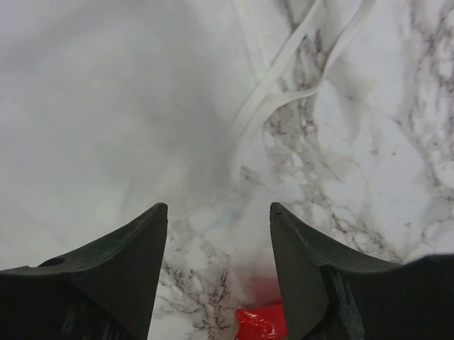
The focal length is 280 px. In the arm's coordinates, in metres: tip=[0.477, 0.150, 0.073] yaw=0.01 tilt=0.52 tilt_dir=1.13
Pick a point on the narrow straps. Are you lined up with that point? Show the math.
Narrow straps: pixel (270, 83)
Spot straight below the gripper: (201, 169)
Offset right in the picture ≈ 0.049 m
Offset up in the picture ≈ 0.058 m
Picture right, in the arm's axes = (cos(yaw), sin(yaw)) = (cos(0.01), sin(0.01)) = (1.000, 0.010)
Picture up, in the arm's axes = (-sin(yaw), cos(yaw)) = (-0.010, 1.000)
Move = offset right * picture right + offset up * picture up = 0.049 * (1.000, 0.010) + 0.058 * (-0.010, 1.000) = (0.048, 0.058) m
Goal = tip + move = (0.477, 0.150) + (0.048, 0.058) = (0.525, 0.208) m
Distance to move = sqrt(0.048^2 + 0.058^2) = 0.075 m
Lined up (within 0.02 m)? 0.075 >= 0.02, so no
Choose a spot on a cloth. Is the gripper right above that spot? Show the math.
Cloth: pixel (106, 106)
Spot straight below the gripper: (201, 169)
Offset right in the picture ≈ -0.056 m
Offset up in the picture ≈ 0.048 m
Picture right, in the arm's axes = (cos(yaw), sin(yaw)) = (cos(0.01), sin(0.01)) = (1.000, 0.010)
Picture up, in the arm's axes = (-sin(yaw), cos(yaw)) = (-0.010, 1.000)
Move = offset right * picture right + offset up * picture up = -0.056 * (1.000, 0.010) + 0.048 * (-0.010, 1.000) = (-0.056, 0.047) m
Goal = tip + move = (0.477, 0.150) + (-0.056, 0.047) = (0.421, 0.197) m
Distance to move = sqrt((-0.056)^2 + 0.047^2) = 0.073 m
Lined up (within 0.02 m)? 0.073 >= 0.02, so no
